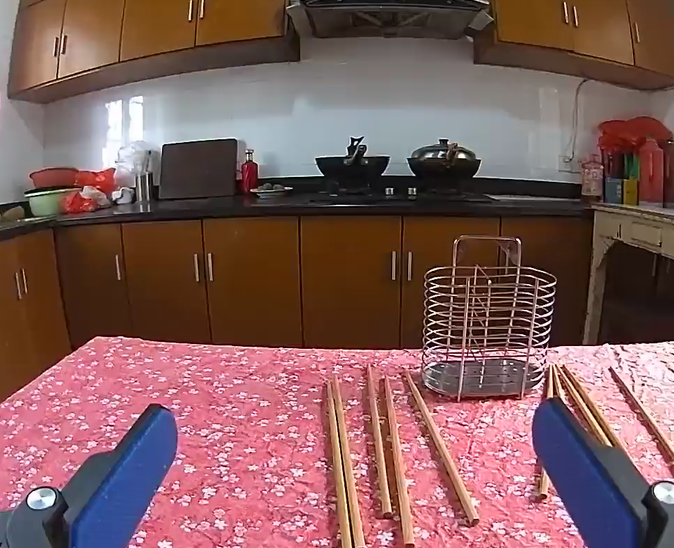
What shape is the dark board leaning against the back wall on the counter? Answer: The dark board is roughly rectangular.
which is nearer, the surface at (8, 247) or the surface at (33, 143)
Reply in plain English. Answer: Pretty sure it's the surface at (8, 247).
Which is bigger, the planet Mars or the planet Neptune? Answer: Neptune
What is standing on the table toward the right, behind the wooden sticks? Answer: It is a metal wire holder with a tall handle.
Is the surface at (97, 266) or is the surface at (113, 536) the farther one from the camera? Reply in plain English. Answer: The more distant is the surface at (97, 266).
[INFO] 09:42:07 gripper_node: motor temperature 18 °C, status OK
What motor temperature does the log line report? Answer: The log line reports a motor temperature of 18 °C.
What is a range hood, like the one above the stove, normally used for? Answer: Drawing away cooking smoke and steam
